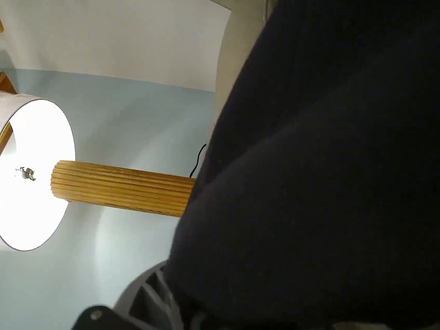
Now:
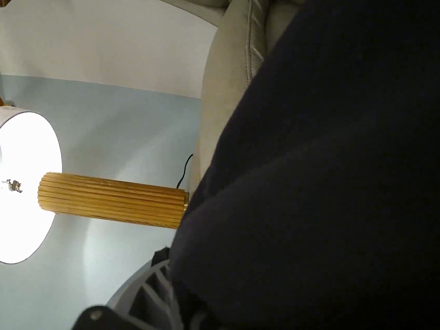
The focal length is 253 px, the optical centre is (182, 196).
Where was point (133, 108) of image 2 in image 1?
[146, 101]
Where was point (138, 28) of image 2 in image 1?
[151, 19]
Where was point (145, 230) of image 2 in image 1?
[157, 219]
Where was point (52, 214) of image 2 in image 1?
[65, 202]
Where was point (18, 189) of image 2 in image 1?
[31, 177]
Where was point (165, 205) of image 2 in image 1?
[177, 194]
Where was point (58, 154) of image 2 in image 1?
[71, 143]
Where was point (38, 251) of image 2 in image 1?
[50, 240]
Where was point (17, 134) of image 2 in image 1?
[31, 122]
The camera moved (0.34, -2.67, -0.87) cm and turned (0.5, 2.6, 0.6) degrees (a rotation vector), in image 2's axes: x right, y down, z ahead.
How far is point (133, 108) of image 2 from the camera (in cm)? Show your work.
Same point in image 1: (146, 101)
Lens distortion: small
Corrected for the turn = (146, 101) rotated by (-0.5, -2.6, -0.6) degrees = (133, 103)
Disparity in y = 103 - 108 = -5 px, too small to triangulate
Depth ~ 134.3 cm
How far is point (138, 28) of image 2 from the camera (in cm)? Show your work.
Same point in image 1: (151, 19)
Lens distortion: too large to triangulate
Depth ~ 106.5 cm
